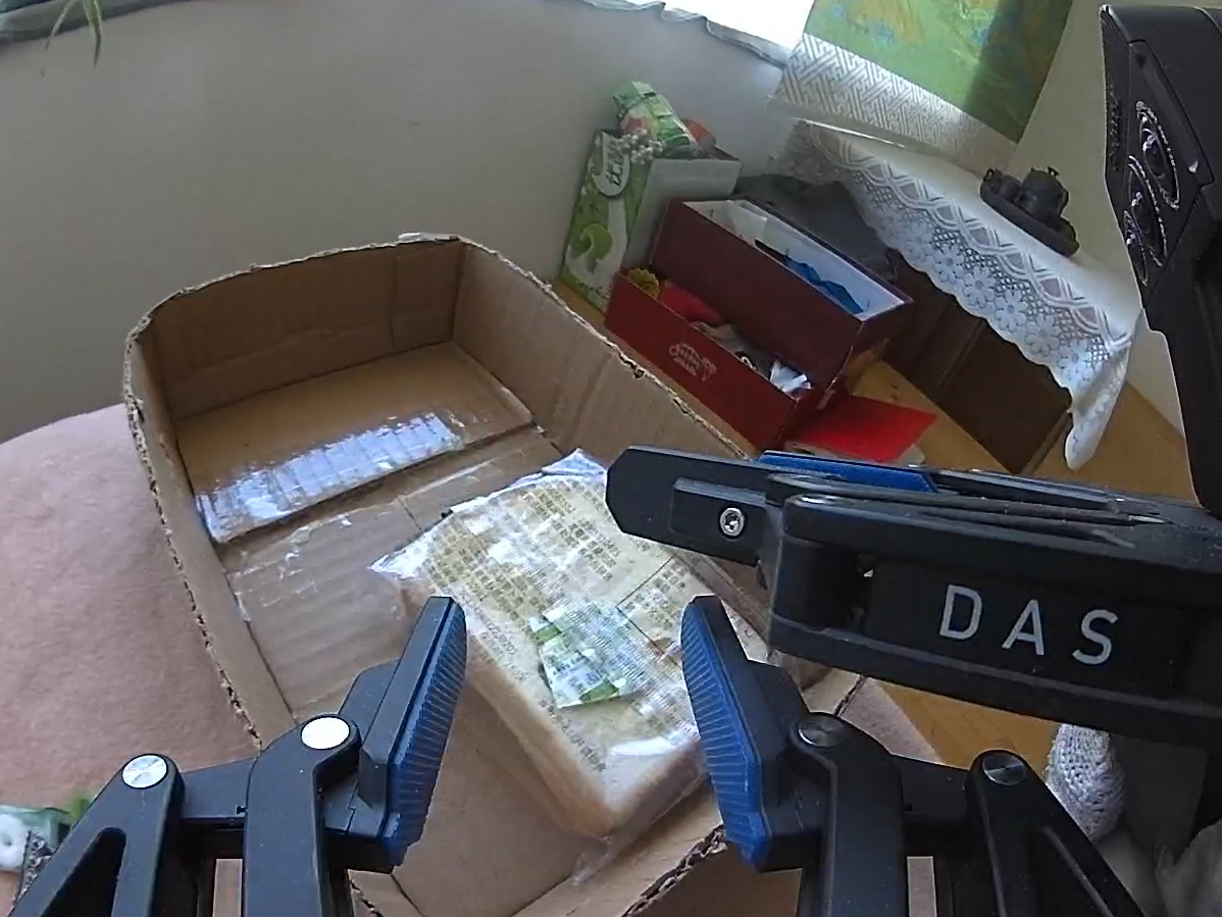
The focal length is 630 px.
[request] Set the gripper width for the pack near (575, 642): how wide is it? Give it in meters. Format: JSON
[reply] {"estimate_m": 0.029}
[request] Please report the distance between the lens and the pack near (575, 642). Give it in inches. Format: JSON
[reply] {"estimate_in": 6.8}
